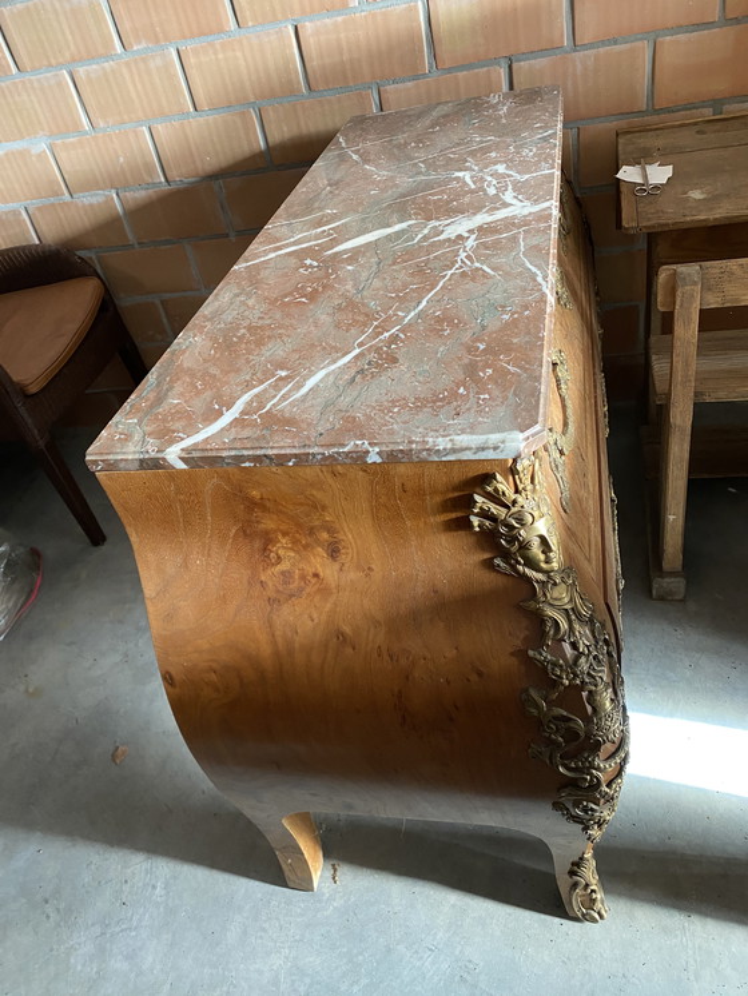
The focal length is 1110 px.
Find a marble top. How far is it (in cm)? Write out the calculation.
Pixel: (377, 307)
Edge pixels: (92, 467), (557, 163)
Size in pixels = √((557 − 92)² + (467 − 163)²) = 556 px
Actual size ≈ 82.2 cm
Distance = focal length × actual size ÷ size in pixels = 1110 × 82.2 ÷ 556 = 164.1 cm
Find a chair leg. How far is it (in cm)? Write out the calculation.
Pixel: (677, 423)
Edge pixels: (661, 594), (688, 266)
Size in pixels = √((688 − 661)² + (594 − 266)²) = 329 px
Actual size ≈ 62.5 cm
Distance = focal length × actual size ÷ size in pixels = 1110 × 62.5 ÷ 329 = 210.9 cm
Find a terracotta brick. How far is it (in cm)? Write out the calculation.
Pixel: (592, 79)
Edge pixels: (514, 79), (645, 80)
Size in pixels = √((645 − 514)² + (80 − 79)²) = 131 px
Actual size ≈ 29.0 cm
Distance = focal length × actual size ÷ size in pixels = 1110 × 29.0 ÷ 131 = 245.7 cm
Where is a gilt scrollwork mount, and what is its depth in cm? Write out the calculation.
Pixel: (563, 668)
Edge pixels: (518, 459), (603, 916)
Size in pixels = √((603 − 518)² + (916 − 459)²) = 465 px
Actual size ≈ 61.3 cm
Distance = focal length × actual size ÷ size in pixels = 1110 × 61.3 ÷ 465 = 146.3 cm
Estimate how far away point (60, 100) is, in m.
2.715
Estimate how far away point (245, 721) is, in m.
1.630
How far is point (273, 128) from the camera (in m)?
2.659
